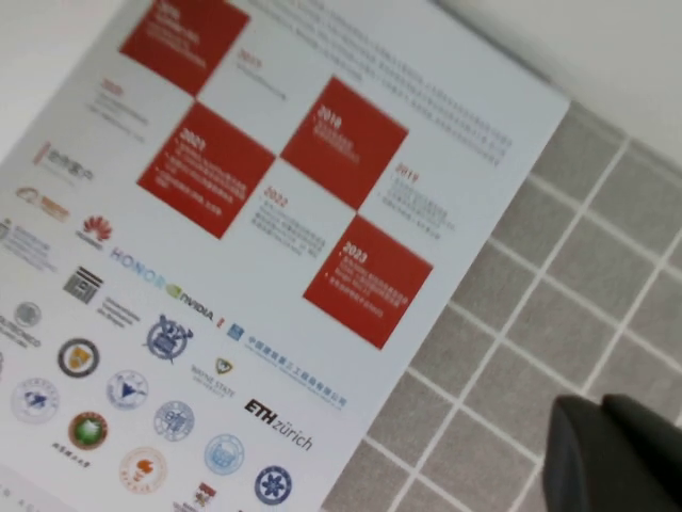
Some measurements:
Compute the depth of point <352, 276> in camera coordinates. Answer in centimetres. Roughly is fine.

31

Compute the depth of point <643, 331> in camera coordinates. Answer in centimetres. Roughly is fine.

33

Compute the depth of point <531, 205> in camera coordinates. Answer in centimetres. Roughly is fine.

33

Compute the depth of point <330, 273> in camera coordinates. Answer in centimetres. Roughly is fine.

31

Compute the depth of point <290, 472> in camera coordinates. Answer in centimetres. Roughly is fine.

29

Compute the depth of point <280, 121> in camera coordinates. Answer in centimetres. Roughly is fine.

31

